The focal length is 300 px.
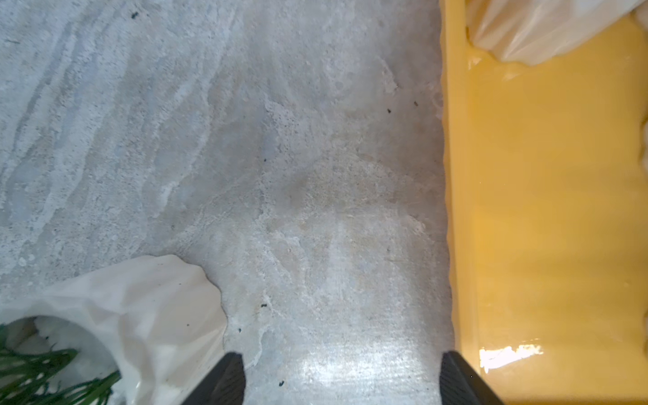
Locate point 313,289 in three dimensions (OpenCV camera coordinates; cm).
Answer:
(-0.6, 5.4, 20.5)

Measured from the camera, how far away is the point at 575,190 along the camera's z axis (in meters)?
0.18

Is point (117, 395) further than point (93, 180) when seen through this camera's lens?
No

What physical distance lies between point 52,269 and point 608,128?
37.9cm

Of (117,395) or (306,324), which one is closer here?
(117,395)

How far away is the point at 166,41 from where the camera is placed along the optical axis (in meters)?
0.21

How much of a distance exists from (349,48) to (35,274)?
26.3cm

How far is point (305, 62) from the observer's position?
0.20 m

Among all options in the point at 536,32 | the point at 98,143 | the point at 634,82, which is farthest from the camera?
the point at 98,143

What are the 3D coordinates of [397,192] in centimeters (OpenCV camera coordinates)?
(4.9, -0.6, 19.6)

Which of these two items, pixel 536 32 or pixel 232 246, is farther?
pixel 232 246

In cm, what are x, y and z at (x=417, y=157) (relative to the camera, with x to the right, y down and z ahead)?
(6.2, -2.7, 19.4)

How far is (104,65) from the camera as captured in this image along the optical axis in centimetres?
21.7

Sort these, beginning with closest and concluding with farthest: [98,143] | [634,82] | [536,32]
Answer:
1. [536,32]
2. [634,82]
3. [98,143]

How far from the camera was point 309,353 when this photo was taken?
206 mm

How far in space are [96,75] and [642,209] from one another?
366 mm

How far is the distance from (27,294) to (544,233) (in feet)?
1.16

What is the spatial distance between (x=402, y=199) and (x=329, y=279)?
6.9 centimetres

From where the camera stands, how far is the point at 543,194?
0.594 feet

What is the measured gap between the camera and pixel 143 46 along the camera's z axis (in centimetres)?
21.3

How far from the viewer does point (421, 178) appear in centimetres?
19.4

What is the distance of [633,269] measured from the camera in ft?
0.58

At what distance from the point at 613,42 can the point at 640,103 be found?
39 millimetres
